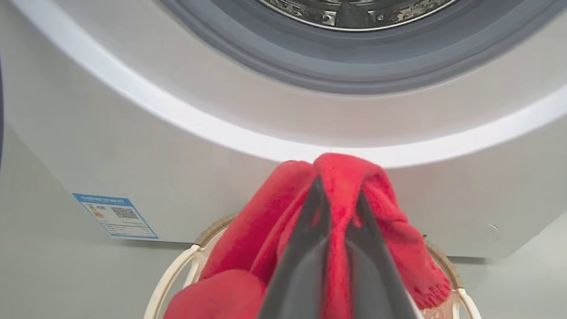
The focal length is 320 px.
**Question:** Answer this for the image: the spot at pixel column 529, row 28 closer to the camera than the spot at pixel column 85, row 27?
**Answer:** Yes.

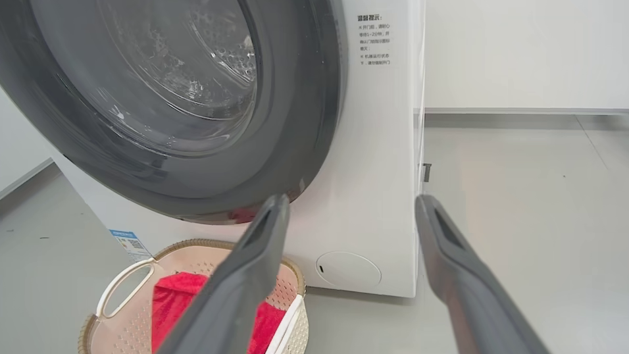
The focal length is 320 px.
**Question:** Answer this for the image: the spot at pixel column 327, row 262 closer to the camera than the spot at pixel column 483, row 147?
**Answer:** Yes.

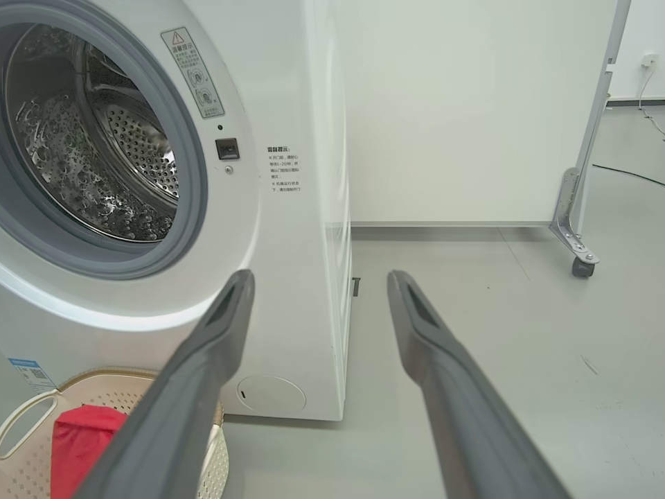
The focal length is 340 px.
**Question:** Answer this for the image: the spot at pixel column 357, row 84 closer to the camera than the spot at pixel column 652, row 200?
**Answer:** Yes.

